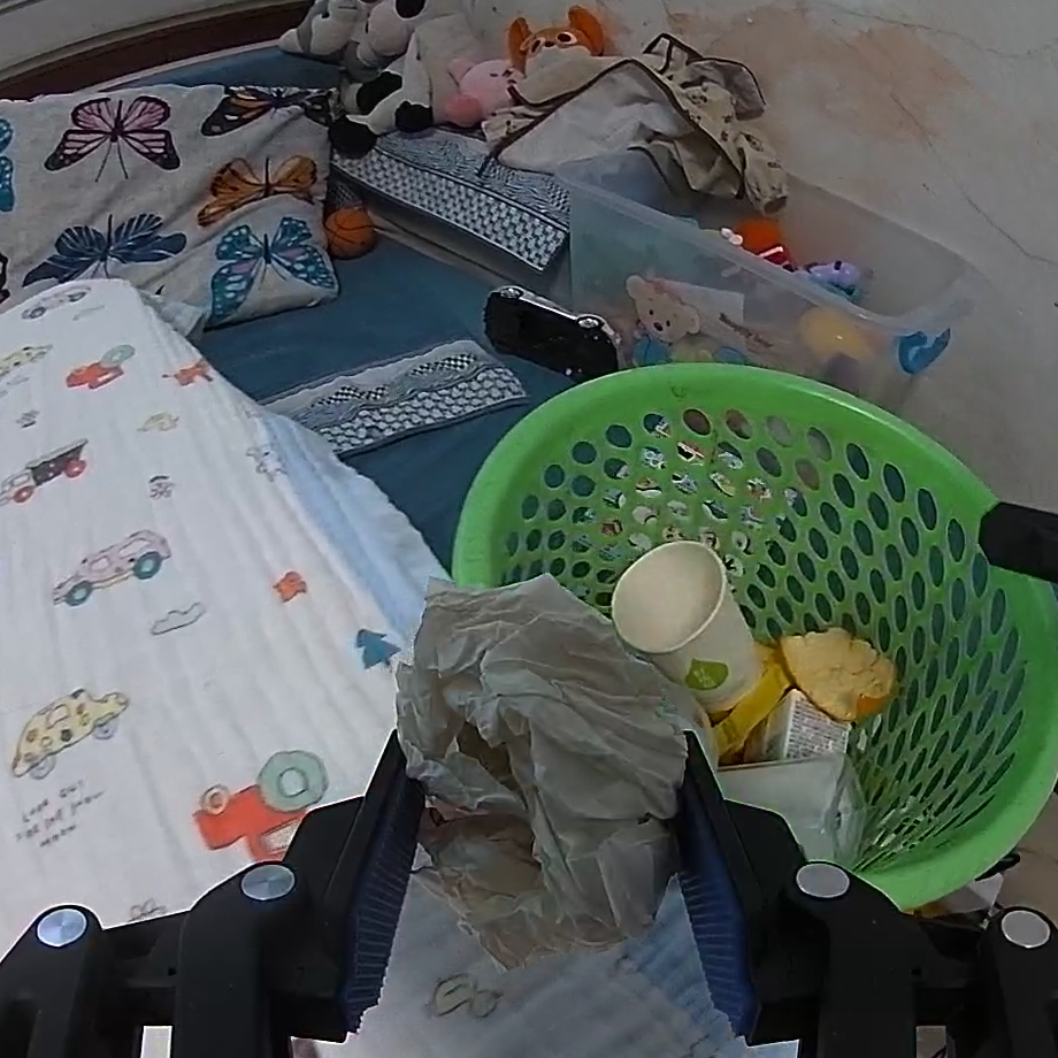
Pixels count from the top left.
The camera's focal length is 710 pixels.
Does reaching the white paper cup with the camera take a longer move than reaching the grey-white paper wad?
(a) yes
(b) no
=> a
Moving straight at a fixed speed, which of the white paper cup or the grey-white paper wad would take the camera fewer seconds to touch?
(a) the white paper cup
(b) the grey-white paper wad
=> b
